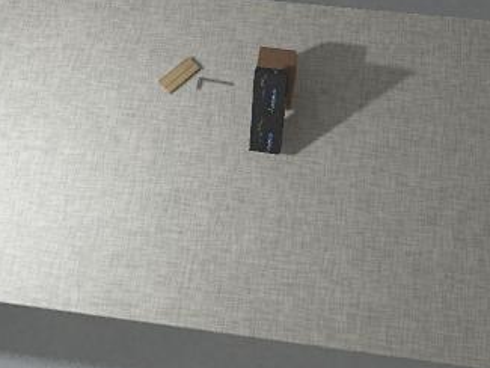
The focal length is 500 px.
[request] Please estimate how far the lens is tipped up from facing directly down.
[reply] approx. 15°
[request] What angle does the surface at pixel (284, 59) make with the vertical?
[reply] approx. 90°
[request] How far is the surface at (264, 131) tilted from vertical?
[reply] approx. 44°
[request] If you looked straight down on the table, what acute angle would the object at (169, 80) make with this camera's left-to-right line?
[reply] approx. 42°
